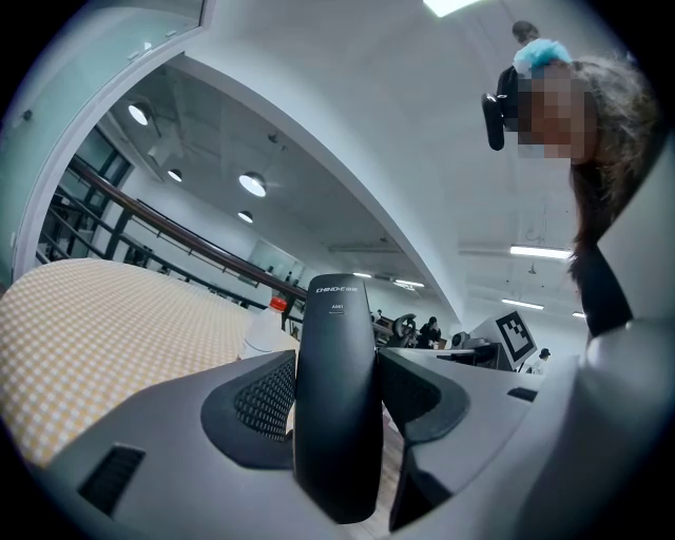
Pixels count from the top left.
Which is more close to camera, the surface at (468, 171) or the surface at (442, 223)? The surface at (468, 171).
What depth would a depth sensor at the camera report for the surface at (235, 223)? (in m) 5.12 metres.
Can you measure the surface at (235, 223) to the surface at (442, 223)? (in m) 6.31 metres.
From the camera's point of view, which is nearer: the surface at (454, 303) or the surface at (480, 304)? The surface at (454, 303).
